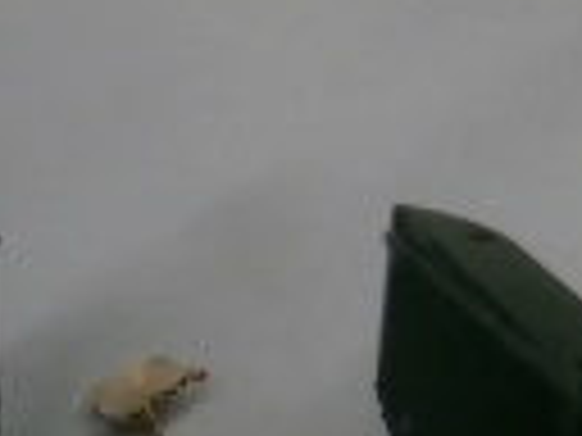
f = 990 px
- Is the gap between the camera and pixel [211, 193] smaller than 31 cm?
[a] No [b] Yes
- [b]
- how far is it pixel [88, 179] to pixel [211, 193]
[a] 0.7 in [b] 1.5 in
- [a]
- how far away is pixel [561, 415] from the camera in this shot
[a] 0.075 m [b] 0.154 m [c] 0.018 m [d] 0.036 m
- [a]
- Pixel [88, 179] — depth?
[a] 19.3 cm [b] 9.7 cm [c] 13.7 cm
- [c]
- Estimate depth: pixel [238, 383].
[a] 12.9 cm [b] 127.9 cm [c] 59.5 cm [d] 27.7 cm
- [a]
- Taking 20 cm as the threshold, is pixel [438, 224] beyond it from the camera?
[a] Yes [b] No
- [b]
